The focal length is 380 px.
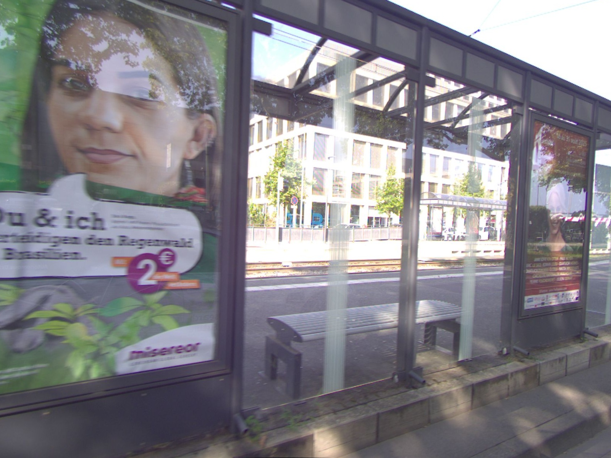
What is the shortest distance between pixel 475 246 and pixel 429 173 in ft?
109

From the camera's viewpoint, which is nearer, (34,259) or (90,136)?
(34,259)

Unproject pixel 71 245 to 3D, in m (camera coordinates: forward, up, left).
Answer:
(1.62, -0.07, 1.04)

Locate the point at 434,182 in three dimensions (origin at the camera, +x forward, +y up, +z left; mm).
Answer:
(53673, 6216, -18033)

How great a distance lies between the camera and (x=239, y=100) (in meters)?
1.99

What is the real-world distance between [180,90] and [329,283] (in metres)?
5.15

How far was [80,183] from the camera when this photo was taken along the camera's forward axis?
1.64 metres

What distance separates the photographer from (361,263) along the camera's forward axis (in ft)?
45.0

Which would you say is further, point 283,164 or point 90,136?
point 283,164

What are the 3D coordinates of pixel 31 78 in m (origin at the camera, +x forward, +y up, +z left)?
(1.48, 0.59, 1.11)

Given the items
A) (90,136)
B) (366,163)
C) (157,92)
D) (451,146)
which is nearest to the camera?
(90,136)

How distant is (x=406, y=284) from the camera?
273 centimetres

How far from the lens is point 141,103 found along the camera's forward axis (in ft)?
5.84

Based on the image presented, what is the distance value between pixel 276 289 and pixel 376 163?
43.7 meters

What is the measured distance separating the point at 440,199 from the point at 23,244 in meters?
24.0

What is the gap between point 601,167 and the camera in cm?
462

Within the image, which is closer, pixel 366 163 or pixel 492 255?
pixel 492 255

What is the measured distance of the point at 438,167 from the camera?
53868mm

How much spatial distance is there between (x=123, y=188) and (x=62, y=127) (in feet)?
1.14

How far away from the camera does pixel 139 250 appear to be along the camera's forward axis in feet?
5.89

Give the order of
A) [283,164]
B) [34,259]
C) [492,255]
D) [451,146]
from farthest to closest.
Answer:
1. [283,164]
2. [492,255]
3. [451,146]
4. [34,259]

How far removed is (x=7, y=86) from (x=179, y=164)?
28.6 inches

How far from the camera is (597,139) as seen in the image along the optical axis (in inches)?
213
